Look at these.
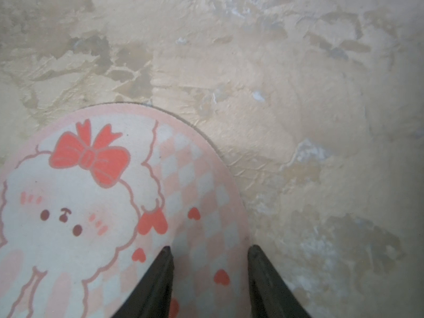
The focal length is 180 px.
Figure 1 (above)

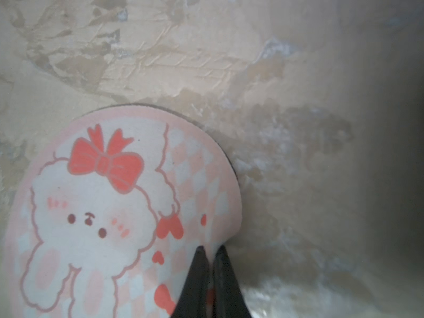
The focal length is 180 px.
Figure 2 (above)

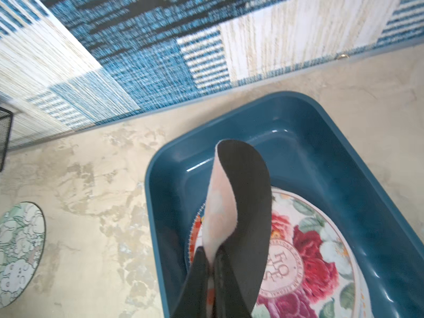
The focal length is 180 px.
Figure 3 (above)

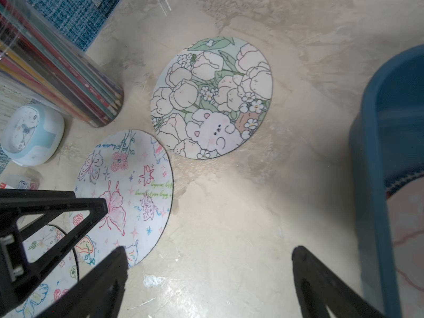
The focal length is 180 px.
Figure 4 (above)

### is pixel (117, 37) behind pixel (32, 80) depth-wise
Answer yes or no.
yes

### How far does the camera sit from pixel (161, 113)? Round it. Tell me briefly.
The distance between the lens and pixel (161, 113) is 27 cm.

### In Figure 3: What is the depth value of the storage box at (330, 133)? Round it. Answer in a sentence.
In camera coordinates, the storage box at (330, 133) has a depth of 21 cm.

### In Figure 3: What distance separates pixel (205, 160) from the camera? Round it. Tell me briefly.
The distance from the camera to pixel (205, 160) is 31 cm.

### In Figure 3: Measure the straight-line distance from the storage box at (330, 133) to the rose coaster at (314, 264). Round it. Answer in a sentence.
A straight line from the storage box at (330, 133) to the rose coaster at (314, 264) would be 14 cm long.

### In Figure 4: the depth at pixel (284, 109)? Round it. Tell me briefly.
Looking through the camera, pixel (284, 109) is about 22 cm away.

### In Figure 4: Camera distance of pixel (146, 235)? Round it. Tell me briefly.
From the lens, pixel (146, 235) is about 23 cm away.

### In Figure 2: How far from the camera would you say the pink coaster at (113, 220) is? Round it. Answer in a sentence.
The camera sees the pink coaster at (113, 220) at a depth of 12 cm.

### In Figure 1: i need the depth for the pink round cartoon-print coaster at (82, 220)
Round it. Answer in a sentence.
The pink round cartoon-print coaster at (82, 220) appears at a camera distance of 10 cm.

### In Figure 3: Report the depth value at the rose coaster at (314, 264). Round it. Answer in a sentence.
By my estimate, the rose coaster at (314, 264) is 21 cm from the camera.

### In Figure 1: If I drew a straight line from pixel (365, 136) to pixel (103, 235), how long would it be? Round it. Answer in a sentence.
Taking depth into account, pixel (365, 136) and pixel (103, 235) are 15 cm apart.

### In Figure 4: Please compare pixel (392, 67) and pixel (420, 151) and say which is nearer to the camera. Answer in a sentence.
Looking at pixel (392, 67) and pixel (420, 151), what sits nearer the lens is pixel (392, 67).

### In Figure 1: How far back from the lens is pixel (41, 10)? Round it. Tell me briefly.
The camera is separated from pixel (41, 10) by 14 cm.

